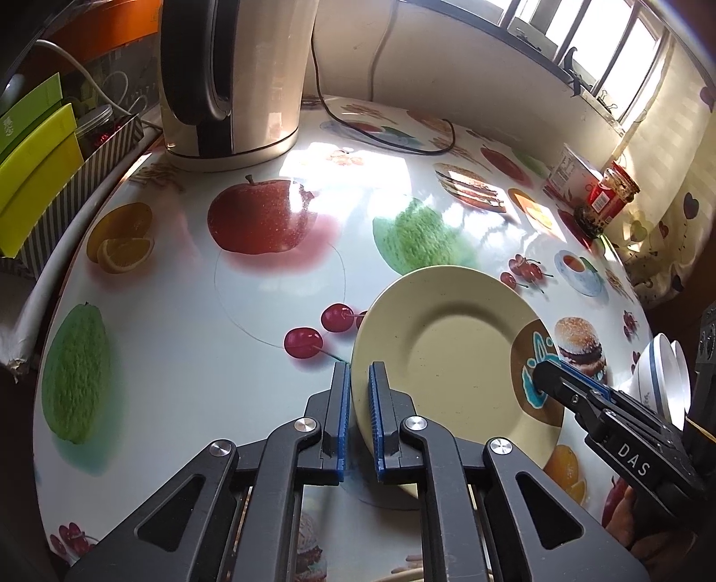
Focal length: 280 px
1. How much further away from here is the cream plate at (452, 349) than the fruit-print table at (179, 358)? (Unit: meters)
Around 0.028 m.
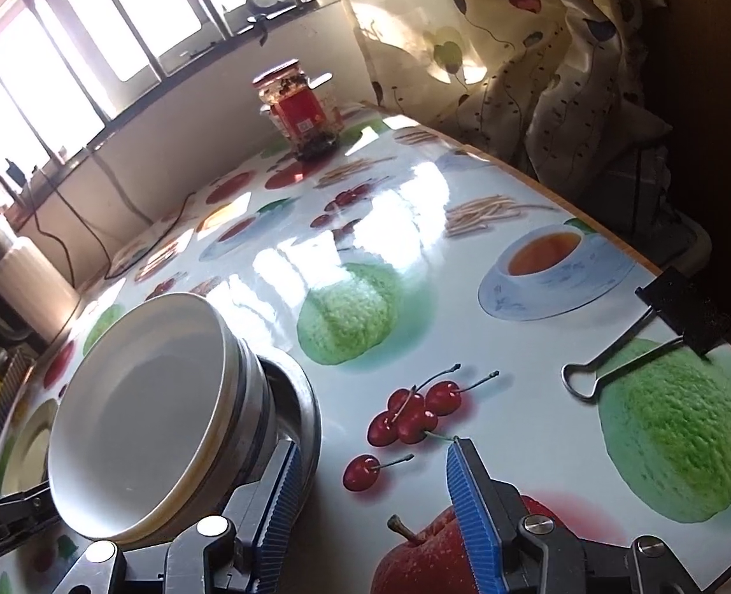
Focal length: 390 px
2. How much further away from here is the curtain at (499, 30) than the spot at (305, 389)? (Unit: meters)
Around 0.301 m.
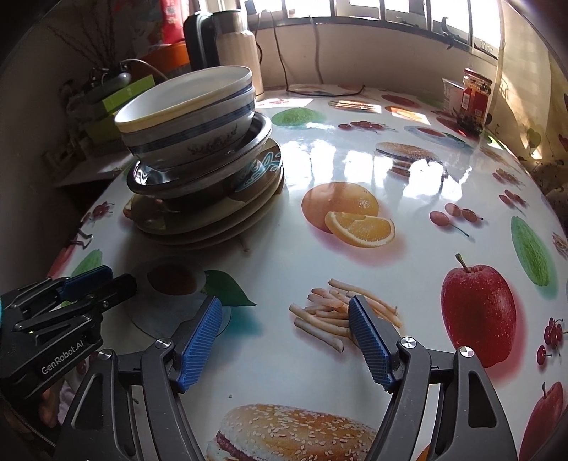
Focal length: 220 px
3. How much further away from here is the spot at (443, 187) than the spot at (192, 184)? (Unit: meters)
Around 0.055 m.
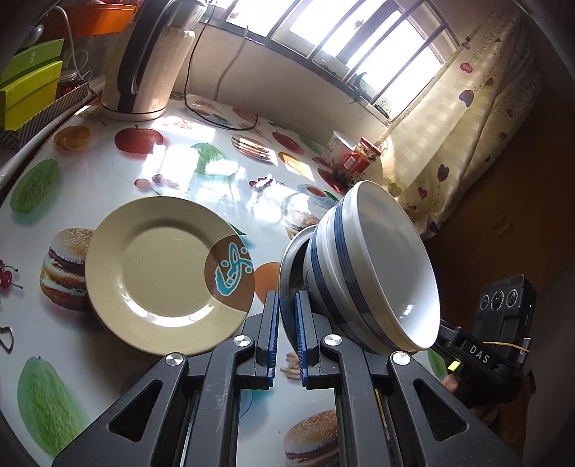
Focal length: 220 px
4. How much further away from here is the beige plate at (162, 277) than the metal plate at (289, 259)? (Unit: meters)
Around 0.033 m.
